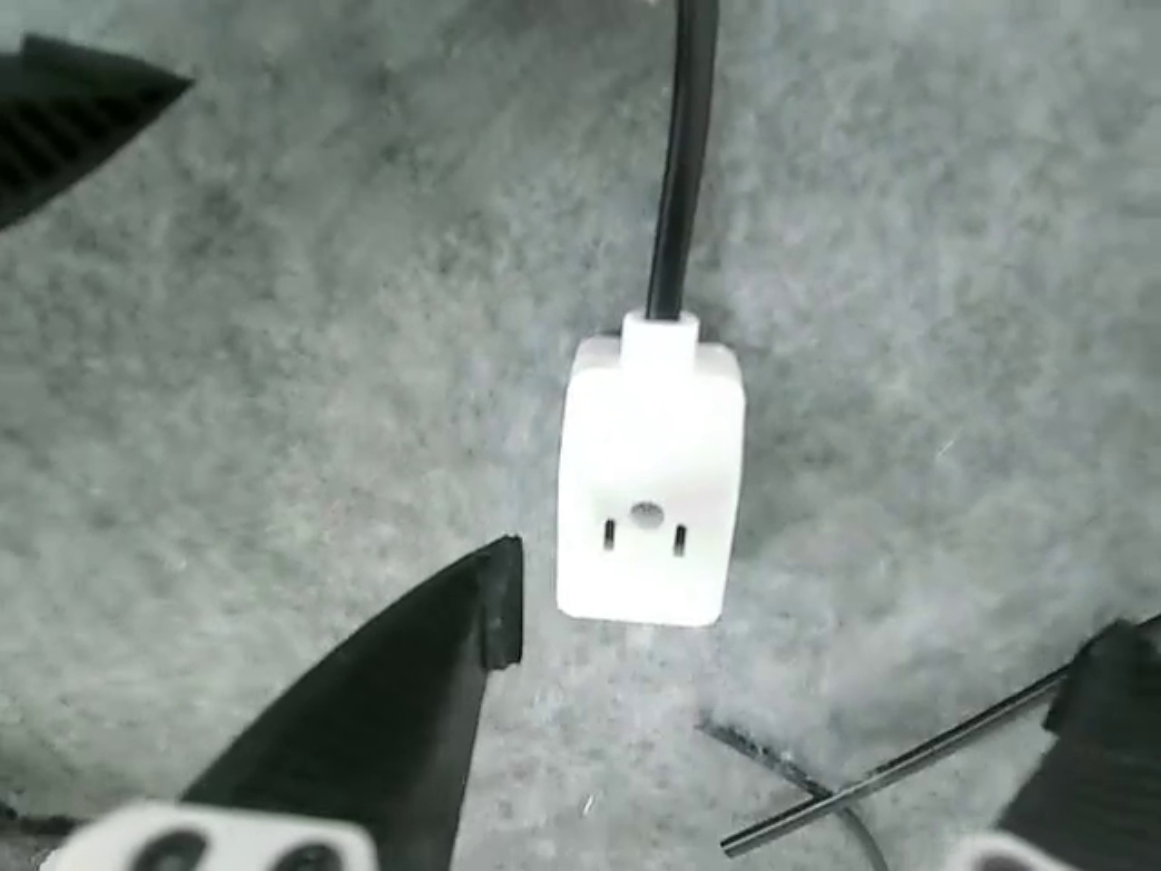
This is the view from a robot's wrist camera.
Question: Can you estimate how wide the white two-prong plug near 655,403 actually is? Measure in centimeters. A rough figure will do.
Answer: 3

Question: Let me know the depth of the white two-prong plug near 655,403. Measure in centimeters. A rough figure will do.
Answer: 13

